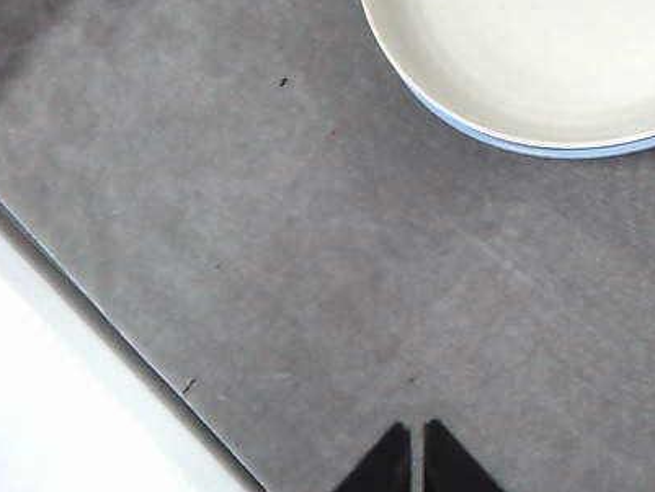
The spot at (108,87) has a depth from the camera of 17 inches.
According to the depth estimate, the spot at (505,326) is 12 inches from the camera.
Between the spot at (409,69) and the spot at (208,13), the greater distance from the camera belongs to the spot at (208,13).
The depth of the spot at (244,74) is 16 inches.
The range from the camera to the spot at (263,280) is 14 inches.
